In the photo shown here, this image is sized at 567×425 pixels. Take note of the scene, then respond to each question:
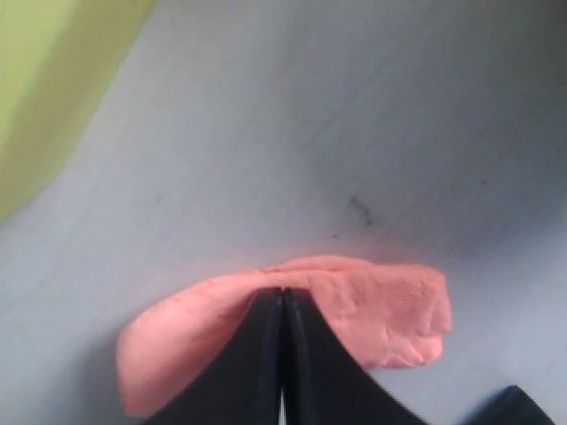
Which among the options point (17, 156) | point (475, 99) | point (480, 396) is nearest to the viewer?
point (17, 156)

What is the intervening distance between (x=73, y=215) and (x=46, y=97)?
0.091 ft

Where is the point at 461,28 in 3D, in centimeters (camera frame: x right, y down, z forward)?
(4.3, -4.4, 11.3)

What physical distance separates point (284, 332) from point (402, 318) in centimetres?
4.1

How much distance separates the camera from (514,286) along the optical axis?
0.138 meters

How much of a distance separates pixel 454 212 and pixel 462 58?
4.0 centimetres

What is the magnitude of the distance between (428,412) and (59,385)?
0.104m

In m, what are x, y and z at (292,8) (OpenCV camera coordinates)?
(0.002, -0.045, 0.104)

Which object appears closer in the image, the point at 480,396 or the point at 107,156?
the point at 107,156

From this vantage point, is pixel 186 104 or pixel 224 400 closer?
pixel 224 400

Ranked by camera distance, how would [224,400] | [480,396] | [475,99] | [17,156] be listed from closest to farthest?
[224,400] < [17,156] < [475,99] < [480,396]

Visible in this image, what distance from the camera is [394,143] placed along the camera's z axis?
0.118 metres

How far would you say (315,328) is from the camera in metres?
0.095

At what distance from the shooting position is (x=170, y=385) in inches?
4.55

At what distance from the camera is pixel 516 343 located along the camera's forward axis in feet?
0.475

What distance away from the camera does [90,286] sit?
0.114 metres

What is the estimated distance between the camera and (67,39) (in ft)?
0.297

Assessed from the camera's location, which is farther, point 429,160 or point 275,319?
point 429,160

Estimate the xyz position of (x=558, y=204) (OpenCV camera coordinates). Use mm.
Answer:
(76, -2, 133)

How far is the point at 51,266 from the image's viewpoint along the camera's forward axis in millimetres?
111

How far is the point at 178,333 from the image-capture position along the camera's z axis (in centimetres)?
11.3

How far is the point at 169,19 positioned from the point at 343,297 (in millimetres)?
76

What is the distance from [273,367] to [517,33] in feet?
0.321
